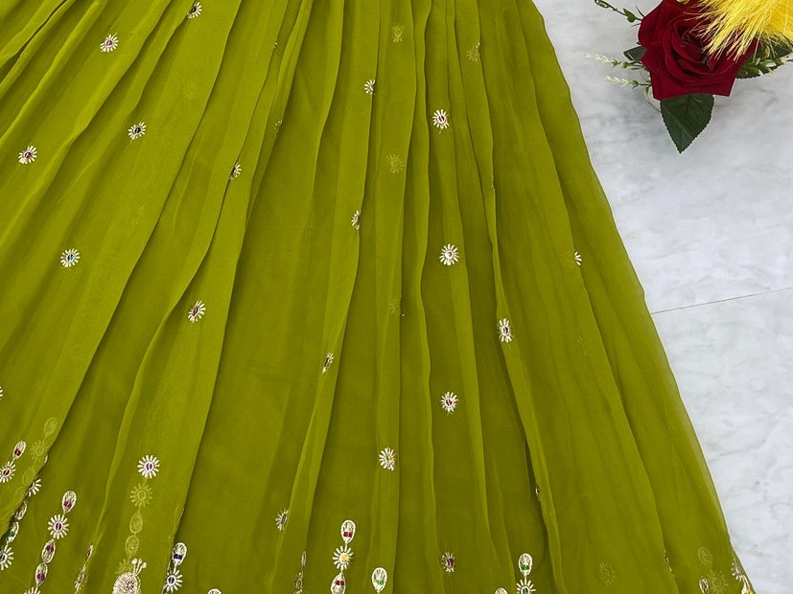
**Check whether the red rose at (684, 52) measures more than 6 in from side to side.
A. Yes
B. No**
B

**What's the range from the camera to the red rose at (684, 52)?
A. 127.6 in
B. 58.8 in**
B

